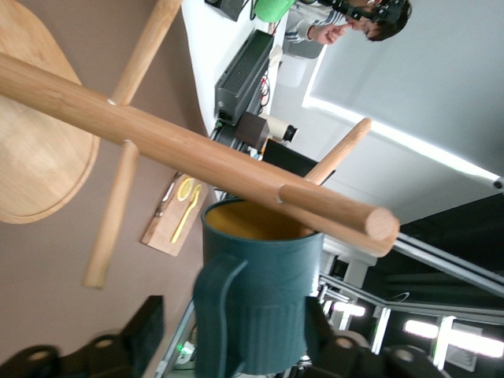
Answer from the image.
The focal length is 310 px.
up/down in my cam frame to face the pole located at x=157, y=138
Up

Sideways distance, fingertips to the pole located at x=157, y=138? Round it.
Left 4 centimetres

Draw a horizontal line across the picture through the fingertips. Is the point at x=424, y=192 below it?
No

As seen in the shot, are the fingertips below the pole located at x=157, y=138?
Yes

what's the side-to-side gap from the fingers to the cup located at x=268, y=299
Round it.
Right 2 centimetres

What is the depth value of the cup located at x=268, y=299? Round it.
17 centimetres

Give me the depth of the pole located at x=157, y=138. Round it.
17 centimetres

